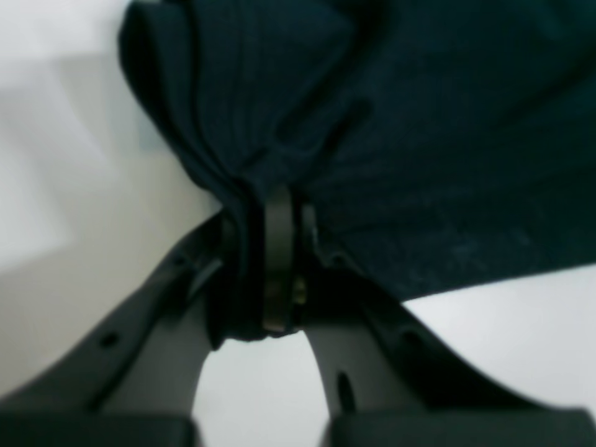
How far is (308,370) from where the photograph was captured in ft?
0.45

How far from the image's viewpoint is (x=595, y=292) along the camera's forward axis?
0.522ft

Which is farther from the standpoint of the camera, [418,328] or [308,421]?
[308,421]

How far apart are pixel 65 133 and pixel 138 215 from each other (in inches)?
1.62

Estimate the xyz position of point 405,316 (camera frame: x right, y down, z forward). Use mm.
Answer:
(21, 19, 70)

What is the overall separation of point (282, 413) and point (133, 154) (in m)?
0.12

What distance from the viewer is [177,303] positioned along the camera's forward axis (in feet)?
0.23

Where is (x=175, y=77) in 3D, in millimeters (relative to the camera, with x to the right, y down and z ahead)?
(-42, -50, 112)

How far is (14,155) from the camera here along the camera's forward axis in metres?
0.12

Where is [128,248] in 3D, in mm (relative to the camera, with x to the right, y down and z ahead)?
(-66, 10, 125)

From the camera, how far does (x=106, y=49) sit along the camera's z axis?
0.400ft

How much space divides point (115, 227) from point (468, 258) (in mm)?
143

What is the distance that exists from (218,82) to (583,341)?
187 millimetres

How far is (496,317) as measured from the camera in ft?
0.49

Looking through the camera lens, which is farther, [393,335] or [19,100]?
[19,100]

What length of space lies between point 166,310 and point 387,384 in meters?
0.04

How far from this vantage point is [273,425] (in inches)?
5.28

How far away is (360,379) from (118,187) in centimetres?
10.8

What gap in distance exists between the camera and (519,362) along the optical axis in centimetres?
15.2

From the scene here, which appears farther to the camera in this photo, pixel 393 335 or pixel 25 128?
pixel 25 128

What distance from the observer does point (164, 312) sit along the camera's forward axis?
6.6 cm
